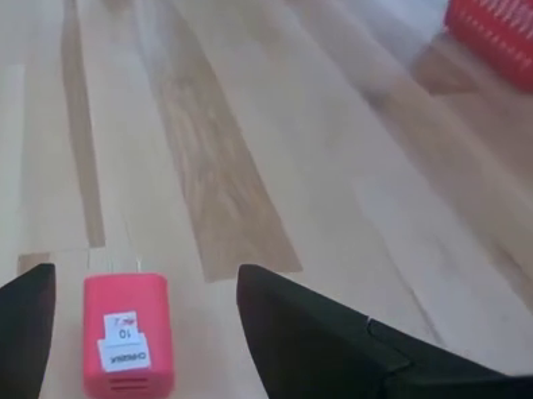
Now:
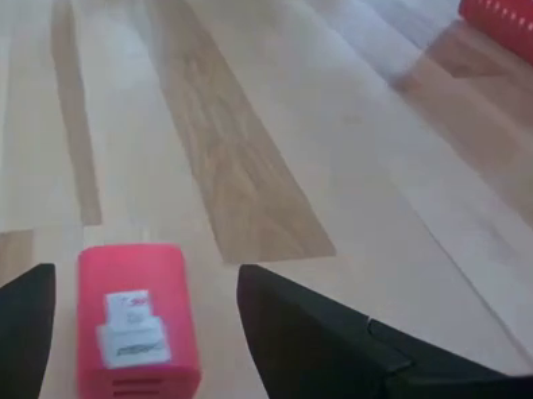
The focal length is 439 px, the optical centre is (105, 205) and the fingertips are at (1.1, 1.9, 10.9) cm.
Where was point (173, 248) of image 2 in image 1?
[158, 277]
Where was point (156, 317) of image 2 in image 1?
[141, 333]
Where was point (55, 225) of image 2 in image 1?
[67, 248]
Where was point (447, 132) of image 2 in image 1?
[416, 153]
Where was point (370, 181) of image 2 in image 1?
[339, 202]
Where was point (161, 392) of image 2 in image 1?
[147, 388]
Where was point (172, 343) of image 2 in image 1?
[152, 353]
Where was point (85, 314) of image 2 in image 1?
[89, 331]
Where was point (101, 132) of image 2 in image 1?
[105, 159]
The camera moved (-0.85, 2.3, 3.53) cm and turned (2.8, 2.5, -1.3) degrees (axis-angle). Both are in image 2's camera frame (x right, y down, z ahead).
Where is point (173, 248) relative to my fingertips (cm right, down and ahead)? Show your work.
In image 1: (158, 277)
Lens distortion: small
Corrected for the turn = (158, 277) rotated by (-2.8, -2.5, 1.3) degrees = (137, 300)
Shift in y = 300 − 248 = 52 px
Pixels from centre = 300 − 205 = 95 px
Depth = (focal length × move down − pixels from centre × move ahead) / shift = (439 × 2.3 − 95 × 3.53) / 52 = (1009.7 − 335.35) / 52 = 674.35 / 52 = 13.0 cm
Right of the camera = (x − centre x) × depth / focal length = (173 − 105) × 13.0 / 439 = 2.0 cm
Down from the camera = (y − centre y) × depth / focal length = (248 − 205) × 13.0 / 439 = 1.3 cm
Offset = (right, down, depth) − fingertips = (2.0, 1.3, 13.0) − (1.1, 1.9, 10.9) = (0.9, -0.6, 2.1) cm
Between the fingers? no
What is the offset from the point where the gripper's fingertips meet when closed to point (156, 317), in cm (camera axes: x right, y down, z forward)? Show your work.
In image 1: (141, 333)
Lens distortion: small
Corrected for the turn = (141, 333) rotated by (-2.8, -2.5, 1.3) degrees = (119, 357)
Shift in y = 357 − 317 = 40 px
Pixels from centre = 357 − 205 = 152 px
Depth = (focal length × move down − pixels from centre × move ahead) / shift = (439 × 2.3 − 152 × 3.53) / 40 = (1009.7 − 536.56) / 40 = 473.14 / 40 = 11.8 cm
Right of the camera = (x − centre x) × depth / focal length = (156 − 105) × 11.8 / 439 = 1.4 cm
Down from the camera = (y − centre y) × depth / focal length = (317 − 205) × 11.8 / 439 = 3.0 cm
Offset = (right, down, depth) − fingertips = (1.4, 3.0, 11.8) − (1.1, 1.9, 10.9) = (0.3, 1.1, 0.9) cm
Between the fingers? maybe
